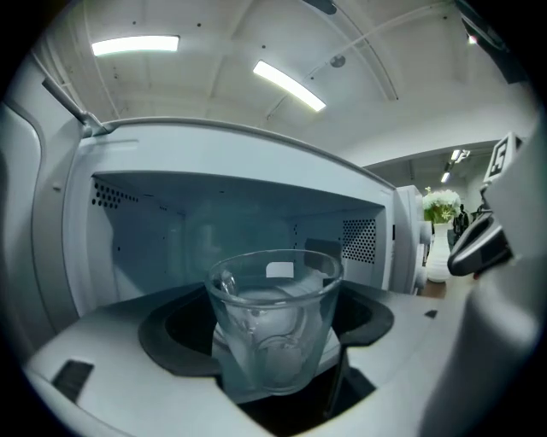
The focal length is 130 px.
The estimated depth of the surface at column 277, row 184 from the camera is 8.7 cm.
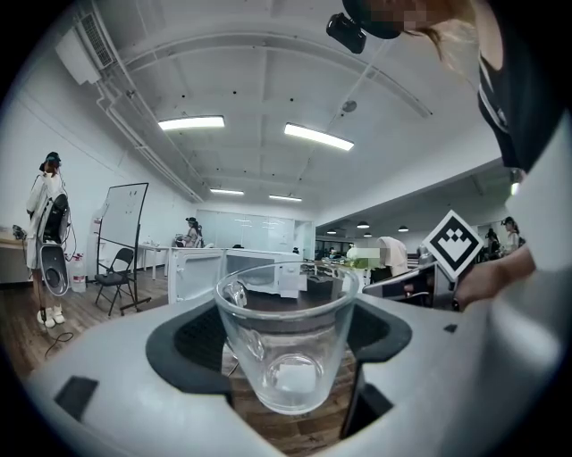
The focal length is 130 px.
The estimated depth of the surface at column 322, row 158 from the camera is 391.5 cm.
